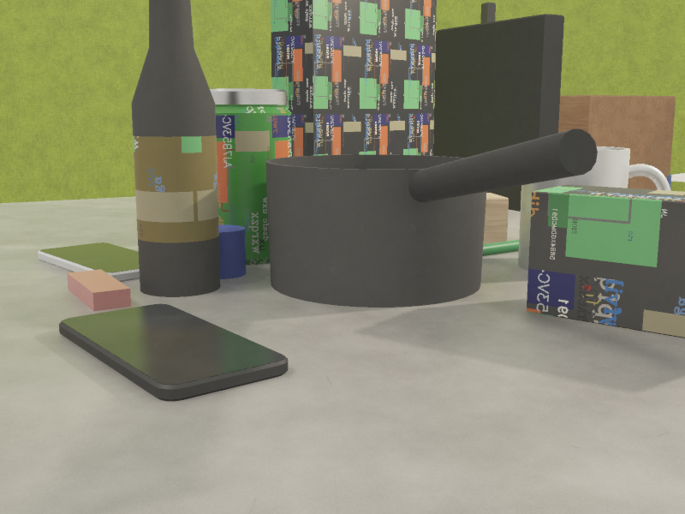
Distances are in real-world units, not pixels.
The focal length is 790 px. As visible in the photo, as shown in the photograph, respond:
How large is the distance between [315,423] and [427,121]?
1.971 feet

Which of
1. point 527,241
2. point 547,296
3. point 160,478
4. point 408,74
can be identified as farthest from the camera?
point 408,74

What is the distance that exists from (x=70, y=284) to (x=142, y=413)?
26.1 centimetres

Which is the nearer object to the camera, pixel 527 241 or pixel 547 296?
pixel 547 296

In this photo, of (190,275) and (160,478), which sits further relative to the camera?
(190,275)

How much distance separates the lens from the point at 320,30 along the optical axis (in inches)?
29.30

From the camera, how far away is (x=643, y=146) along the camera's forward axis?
243.4cm

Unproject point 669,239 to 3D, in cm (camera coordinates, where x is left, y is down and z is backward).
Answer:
(-19.4, -1.0, -46.7)

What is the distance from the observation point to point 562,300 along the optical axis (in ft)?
1.69

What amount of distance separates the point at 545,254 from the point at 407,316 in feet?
0.33

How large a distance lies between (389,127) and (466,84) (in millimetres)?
1209

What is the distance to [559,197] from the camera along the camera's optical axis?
50.5cm

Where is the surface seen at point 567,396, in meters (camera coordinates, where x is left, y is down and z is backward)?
(-0.108, 0.067, -0.376)

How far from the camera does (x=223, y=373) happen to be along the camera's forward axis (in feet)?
1.26

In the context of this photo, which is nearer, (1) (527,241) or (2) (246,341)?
(2) (246,341)

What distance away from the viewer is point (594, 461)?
0.31 metres

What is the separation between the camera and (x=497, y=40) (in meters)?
1.86

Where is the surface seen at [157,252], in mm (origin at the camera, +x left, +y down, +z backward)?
(133, -3, -566)

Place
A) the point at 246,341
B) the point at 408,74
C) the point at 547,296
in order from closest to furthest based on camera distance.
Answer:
the point at 246,341, the point at 547,296, the point at 408,74

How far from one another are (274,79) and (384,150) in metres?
0.14

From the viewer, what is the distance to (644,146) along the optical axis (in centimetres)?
243.5

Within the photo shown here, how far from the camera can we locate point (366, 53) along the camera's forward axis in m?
0.80

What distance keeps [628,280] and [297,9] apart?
42.1 cm
